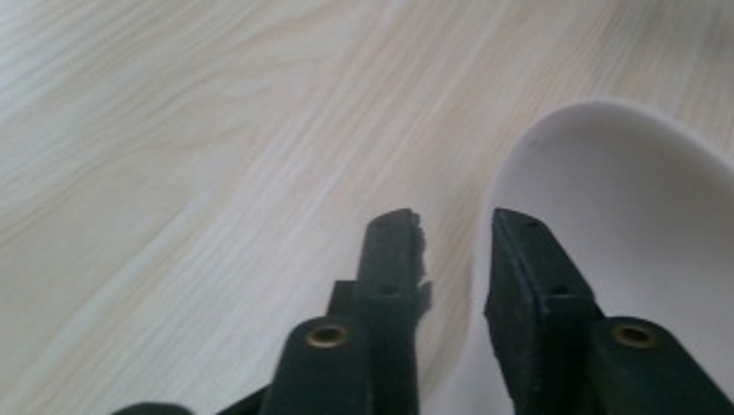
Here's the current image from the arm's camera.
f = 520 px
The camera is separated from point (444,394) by 0.133 meters.
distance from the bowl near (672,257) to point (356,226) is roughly 0.101 meters
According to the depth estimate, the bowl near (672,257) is 0.158 meters from the camera.
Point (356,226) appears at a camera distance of 0.161 meters.
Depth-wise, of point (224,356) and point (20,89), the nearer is point (224,356).
